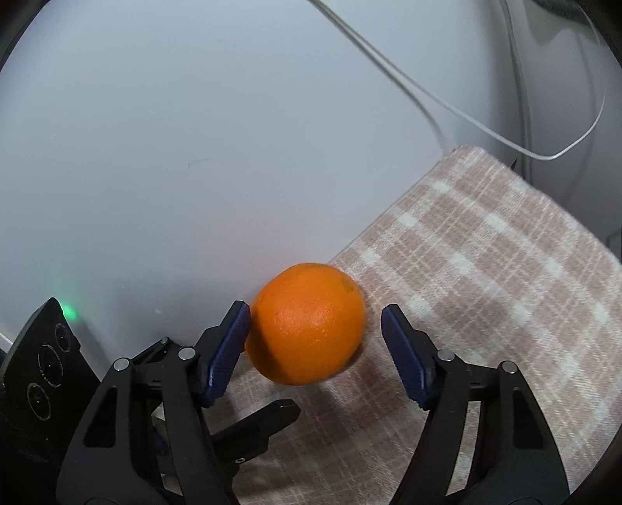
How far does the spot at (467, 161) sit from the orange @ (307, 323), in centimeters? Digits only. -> 16.6
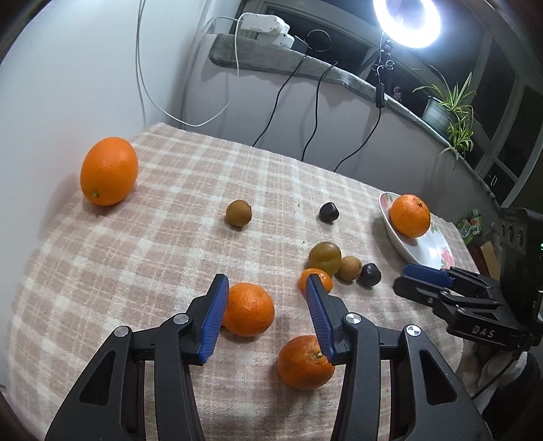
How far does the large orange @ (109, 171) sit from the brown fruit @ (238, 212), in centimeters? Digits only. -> 13.0
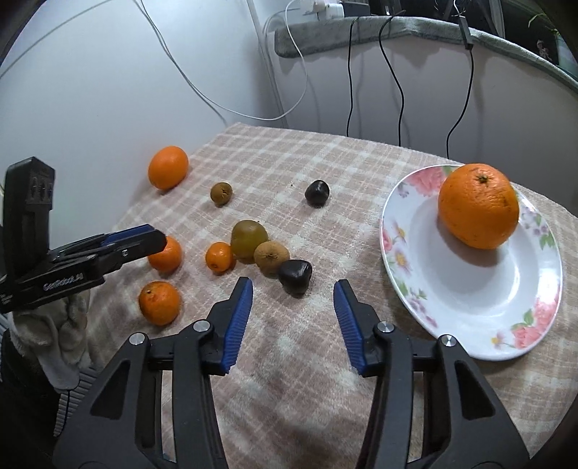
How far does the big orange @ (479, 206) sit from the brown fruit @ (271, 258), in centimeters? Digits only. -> 15.6
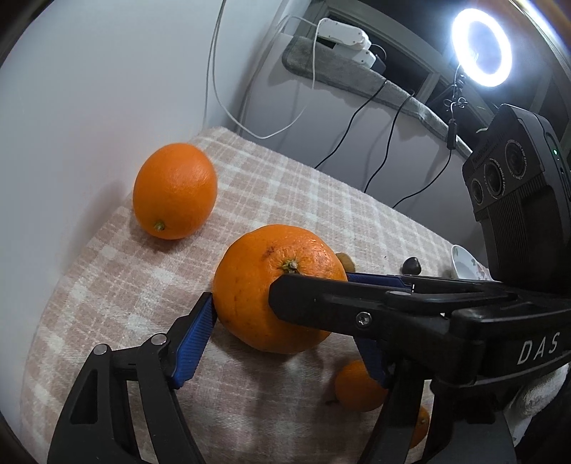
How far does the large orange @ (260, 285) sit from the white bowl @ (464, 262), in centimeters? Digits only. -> 38.2
